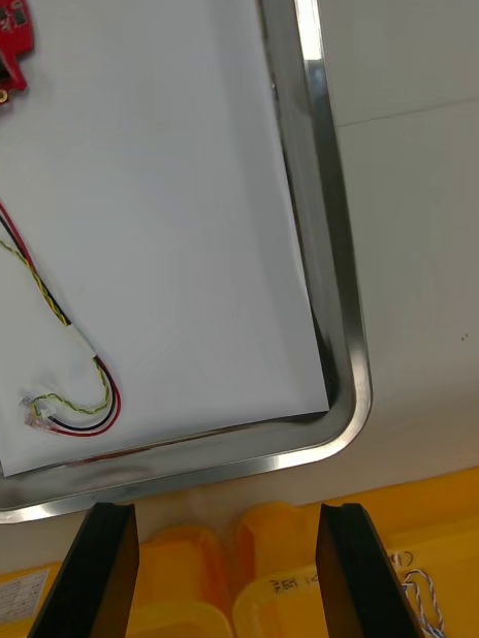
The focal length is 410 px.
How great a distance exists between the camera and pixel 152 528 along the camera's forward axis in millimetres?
280

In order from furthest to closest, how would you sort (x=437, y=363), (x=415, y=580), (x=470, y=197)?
(x=415, y=580) > (x=437, y=363) > (x=470, y=197)

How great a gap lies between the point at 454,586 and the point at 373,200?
0.291 metres

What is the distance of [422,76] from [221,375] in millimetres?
203

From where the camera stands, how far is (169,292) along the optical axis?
239 millimetres

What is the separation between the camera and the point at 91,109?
21.3 centimetres

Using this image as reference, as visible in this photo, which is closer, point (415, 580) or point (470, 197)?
point (470, 197)

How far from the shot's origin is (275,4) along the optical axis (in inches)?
7.93

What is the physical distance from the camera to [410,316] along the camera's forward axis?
0.256 metres

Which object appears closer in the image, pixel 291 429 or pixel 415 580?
pixel 291 429

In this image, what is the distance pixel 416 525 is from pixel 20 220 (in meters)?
0.282

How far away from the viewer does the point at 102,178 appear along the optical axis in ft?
0.728

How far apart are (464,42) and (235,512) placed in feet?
1.033

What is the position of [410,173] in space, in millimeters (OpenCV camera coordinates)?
(98, -83, 234)

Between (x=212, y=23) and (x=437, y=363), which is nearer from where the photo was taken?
(x=212, y=23)

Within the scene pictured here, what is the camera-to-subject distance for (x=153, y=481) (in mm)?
238

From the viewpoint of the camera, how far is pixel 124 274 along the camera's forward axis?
235mm

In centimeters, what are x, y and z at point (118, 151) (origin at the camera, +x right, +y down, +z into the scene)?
(-6.6, -9.1, 21.9)

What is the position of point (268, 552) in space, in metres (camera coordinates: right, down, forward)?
(0.017, 0.134, 0.233)

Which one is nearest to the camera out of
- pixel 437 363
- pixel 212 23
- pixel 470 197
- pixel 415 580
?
pixel 212 23

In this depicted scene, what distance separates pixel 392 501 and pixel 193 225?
0.213m

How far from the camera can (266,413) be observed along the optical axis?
258 millimetres

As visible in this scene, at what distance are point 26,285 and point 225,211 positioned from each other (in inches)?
4.85
